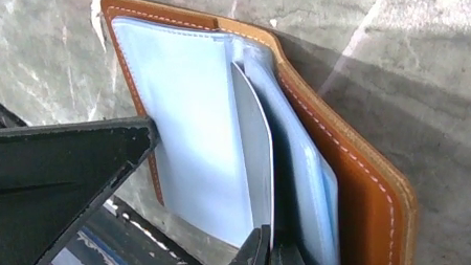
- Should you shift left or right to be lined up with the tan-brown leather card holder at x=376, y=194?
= right
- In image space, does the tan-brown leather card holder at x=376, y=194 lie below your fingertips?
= no
